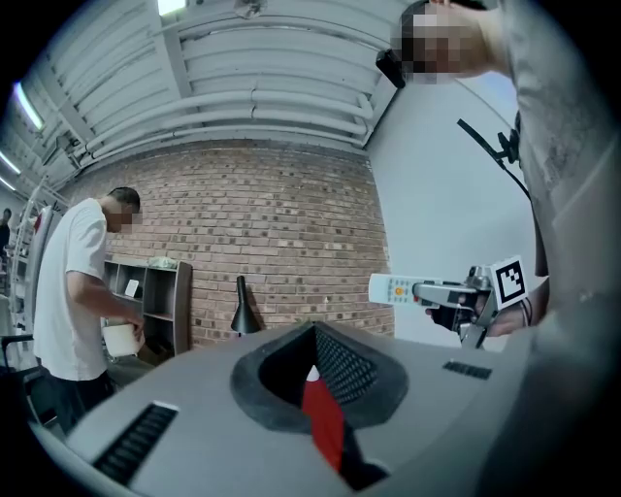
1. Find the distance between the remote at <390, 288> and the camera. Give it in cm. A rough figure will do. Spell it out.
twenty-five centimetres
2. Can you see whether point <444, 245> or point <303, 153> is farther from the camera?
point <303, 153>
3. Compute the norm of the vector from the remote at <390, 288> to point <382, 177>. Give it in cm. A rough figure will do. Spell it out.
one hundred thirty-one centimetres
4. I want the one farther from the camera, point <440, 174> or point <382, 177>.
point <382, 177>
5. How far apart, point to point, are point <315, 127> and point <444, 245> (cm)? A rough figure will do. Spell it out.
one hundred forty-four centimetres
